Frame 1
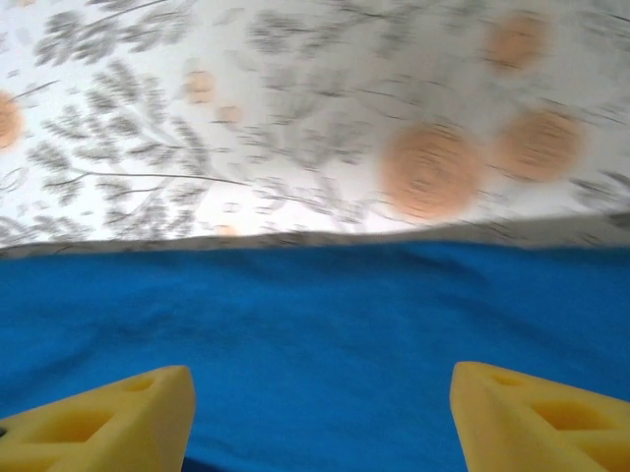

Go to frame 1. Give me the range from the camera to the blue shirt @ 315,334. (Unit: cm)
17.4
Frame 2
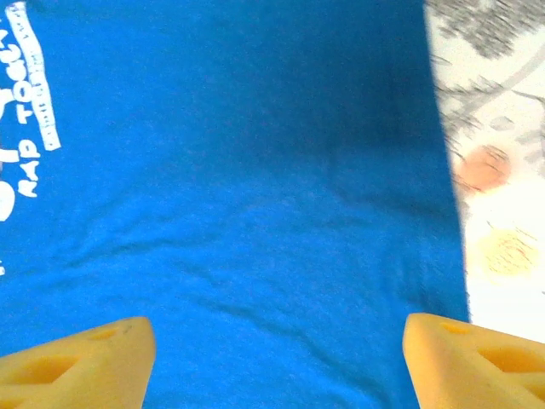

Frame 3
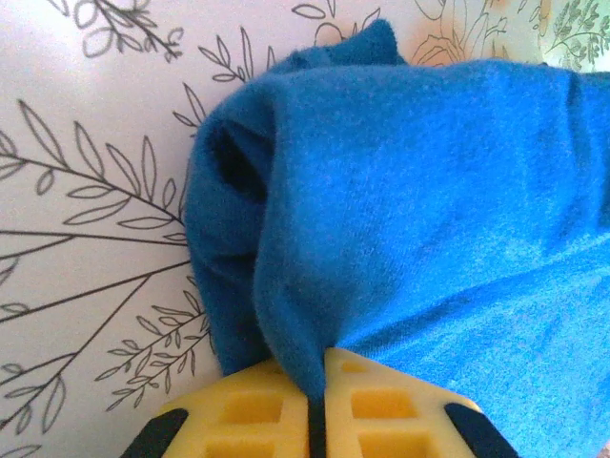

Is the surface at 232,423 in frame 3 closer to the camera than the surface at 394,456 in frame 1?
Yes
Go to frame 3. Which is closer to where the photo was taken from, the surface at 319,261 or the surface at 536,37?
surface at 319,261
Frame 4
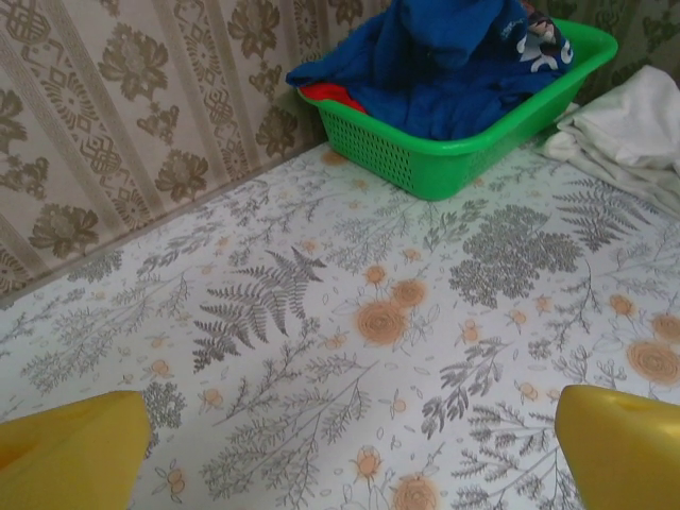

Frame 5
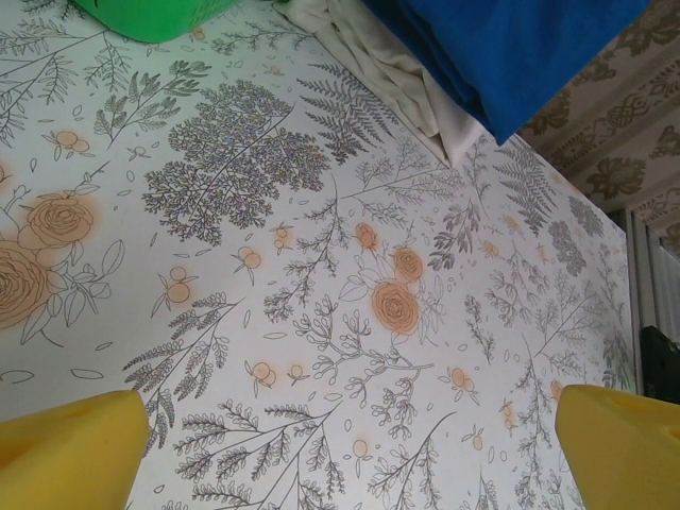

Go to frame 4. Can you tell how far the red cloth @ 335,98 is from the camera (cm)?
45.3
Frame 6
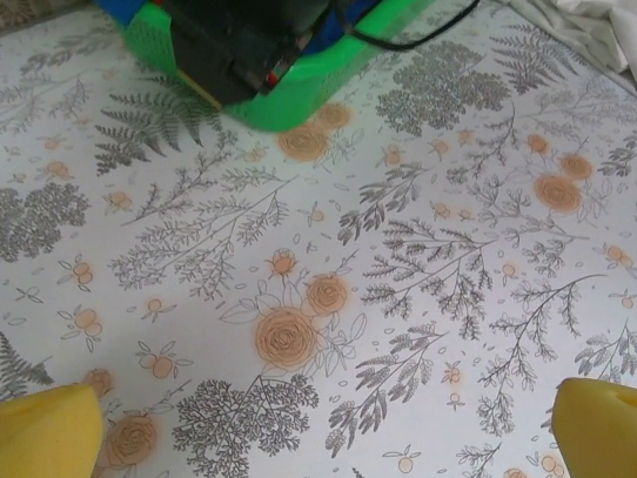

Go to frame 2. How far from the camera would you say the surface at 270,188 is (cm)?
17.3
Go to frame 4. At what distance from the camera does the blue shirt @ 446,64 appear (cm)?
36.4
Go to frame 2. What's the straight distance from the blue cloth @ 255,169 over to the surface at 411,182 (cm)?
7.7
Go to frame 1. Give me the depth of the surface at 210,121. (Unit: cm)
17.3
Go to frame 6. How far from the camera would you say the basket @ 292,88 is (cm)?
30.6
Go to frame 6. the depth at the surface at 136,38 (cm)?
34.1
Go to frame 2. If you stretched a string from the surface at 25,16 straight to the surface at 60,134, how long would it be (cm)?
8.0
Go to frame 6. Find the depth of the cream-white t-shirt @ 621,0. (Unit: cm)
49.3
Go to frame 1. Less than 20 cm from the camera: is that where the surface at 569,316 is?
Yes
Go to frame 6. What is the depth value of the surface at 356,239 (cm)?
34.2
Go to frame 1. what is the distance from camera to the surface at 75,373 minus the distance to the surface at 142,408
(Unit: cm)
13.4
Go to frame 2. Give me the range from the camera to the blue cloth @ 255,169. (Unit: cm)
17.5
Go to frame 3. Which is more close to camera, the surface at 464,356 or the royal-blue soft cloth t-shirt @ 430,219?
royal-blue soft cloth t-shirt @ 430,219
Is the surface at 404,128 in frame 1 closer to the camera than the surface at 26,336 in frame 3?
No
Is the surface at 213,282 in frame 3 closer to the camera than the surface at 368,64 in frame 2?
Yes
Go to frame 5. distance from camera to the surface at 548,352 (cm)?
34.7
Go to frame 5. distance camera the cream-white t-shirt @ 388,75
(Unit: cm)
38.5
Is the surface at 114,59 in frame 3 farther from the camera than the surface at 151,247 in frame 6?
No
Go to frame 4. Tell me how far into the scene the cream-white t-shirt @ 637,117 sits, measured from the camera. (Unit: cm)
48.8
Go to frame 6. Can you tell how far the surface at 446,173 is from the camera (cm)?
38.4
